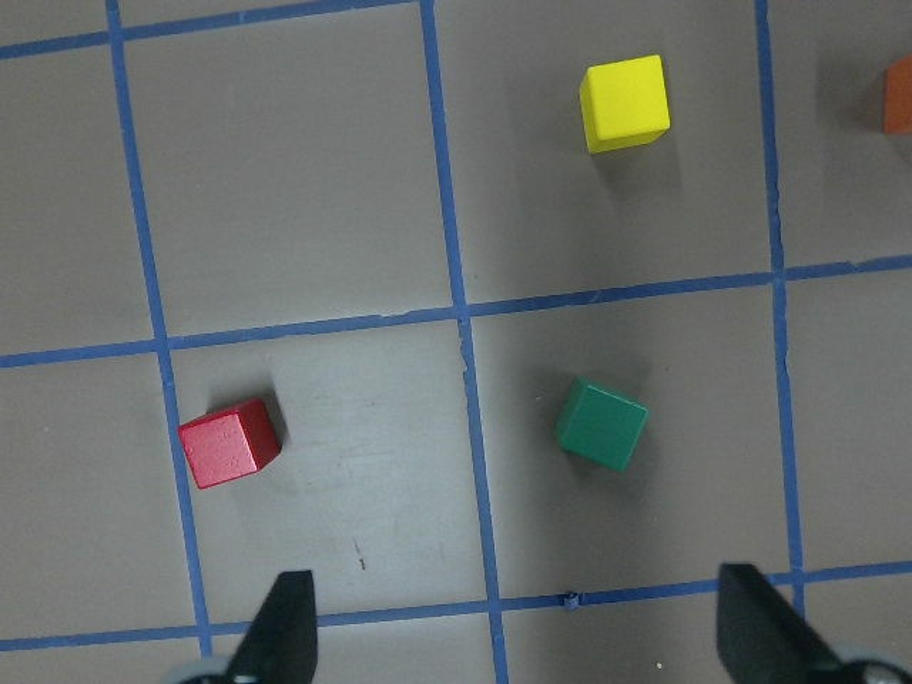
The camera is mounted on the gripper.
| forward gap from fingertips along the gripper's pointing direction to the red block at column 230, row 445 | 31.3 centimetres. |
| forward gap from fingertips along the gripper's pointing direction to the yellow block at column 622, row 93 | 30.9 centimetres. |
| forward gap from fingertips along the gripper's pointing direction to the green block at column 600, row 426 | 30.1 centimetres. |
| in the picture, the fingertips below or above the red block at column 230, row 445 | Below. |
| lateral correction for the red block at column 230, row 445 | Left. |
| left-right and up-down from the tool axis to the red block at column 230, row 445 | Left by 18.1 centimetres, down by 5.1 centimetres. |
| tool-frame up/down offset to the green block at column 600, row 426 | Down by 3.4 centimetres. |
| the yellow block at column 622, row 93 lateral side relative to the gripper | Right. |
